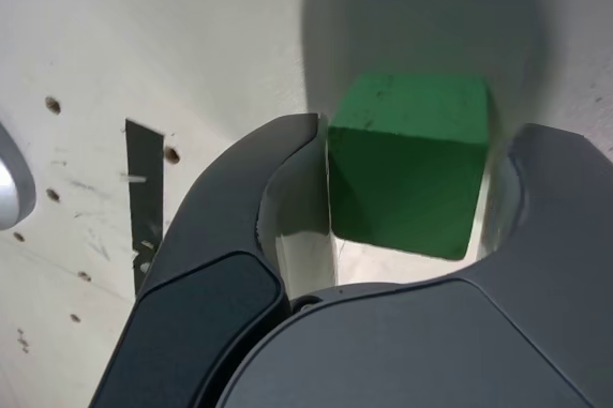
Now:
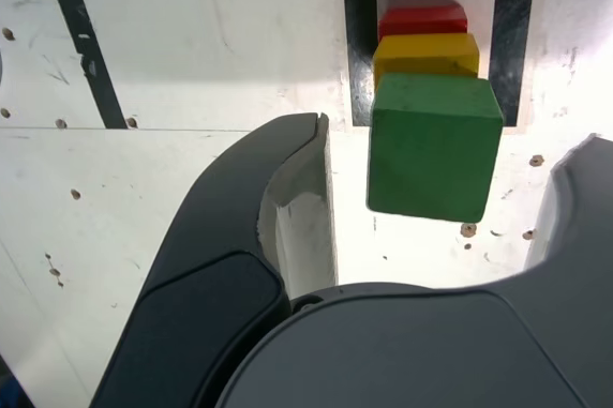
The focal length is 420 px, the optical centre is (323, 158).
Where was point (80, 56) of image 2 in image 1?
[135, 253]
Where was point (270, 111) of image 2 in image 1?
hidden
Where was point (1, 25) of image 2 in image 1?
[48, 186]
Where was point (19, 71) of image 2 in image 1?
[53, 223]
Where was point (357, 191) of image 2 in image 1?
out of view
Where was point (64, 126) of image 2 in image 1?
[88, 279]
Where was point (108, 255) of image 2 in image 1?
[91, 363]
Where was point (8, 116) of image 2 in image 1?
[21, 240]
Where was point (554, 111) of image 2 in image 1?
out of view
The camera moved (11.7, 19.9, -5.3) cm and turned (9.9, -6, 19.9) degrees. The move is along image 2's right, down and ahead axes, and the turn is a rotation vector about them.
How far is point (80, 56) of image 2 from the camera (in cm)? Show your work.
Same point in image 1: (135, 253)
Lens distortion: small
Corrected for the turn = (135, 253) rotated by (-9.9, 6, -19.9) degrees = (231, 381)
Parallax in y = 381 - 56 = 325 px
Pixels from centre = 381 - 158 = 223 px
Depth = (focal length * move down - pixels from centre * move ahead) / parallax = (420 * 19.9 - 223 * (-5.3)) / 325 = (8358 - (-1181.9)) / 325 = 9539.9 / 325 = 29.4 cm
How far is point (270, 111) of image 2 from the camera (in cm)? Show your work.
Same point in image 1: hidden, so can't triangulate
Estimated depth: about 27.8 cm
